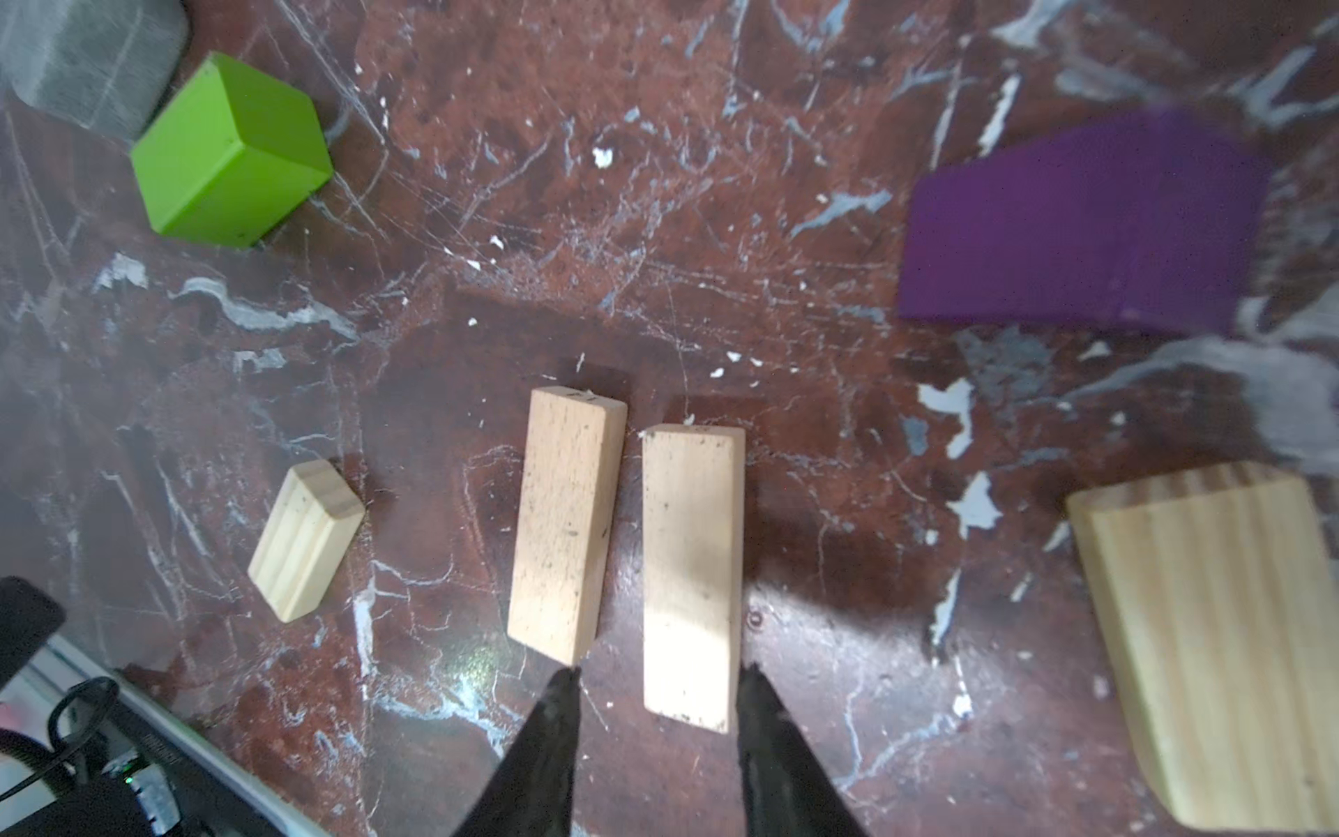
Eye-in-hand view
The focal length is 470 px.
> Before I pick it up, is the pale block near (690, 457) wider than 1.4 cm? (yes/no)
Yes
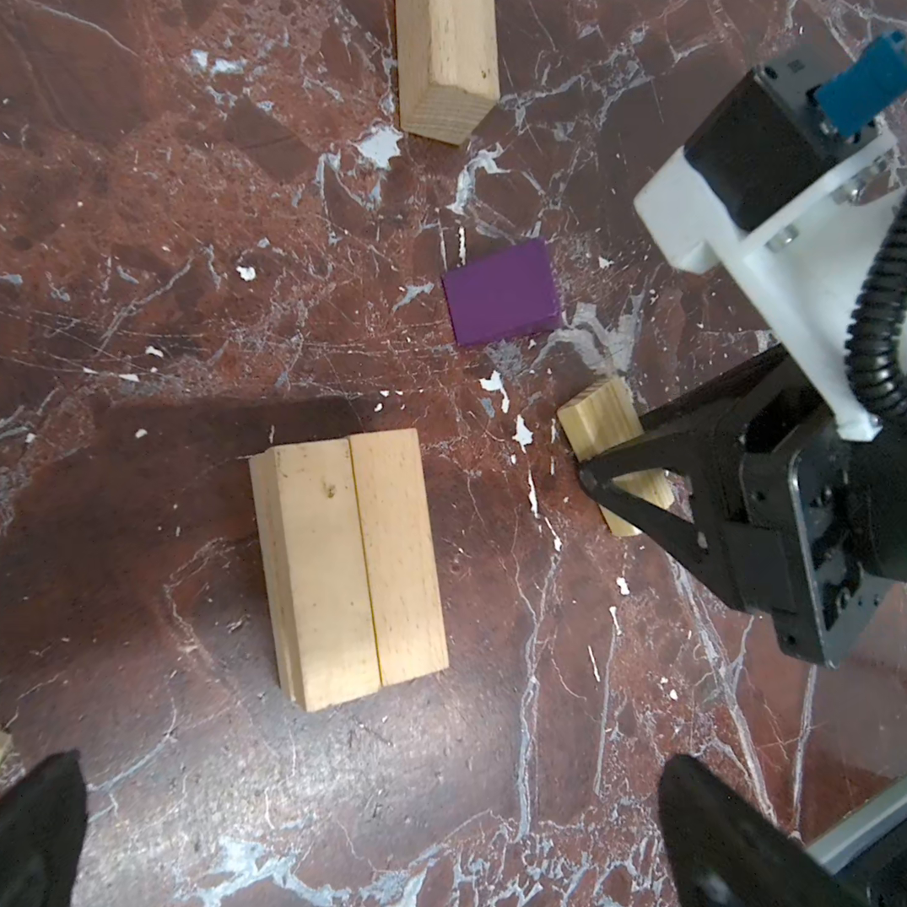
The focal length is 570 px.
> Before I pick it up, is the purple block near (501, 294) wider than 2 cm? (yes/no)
Yes
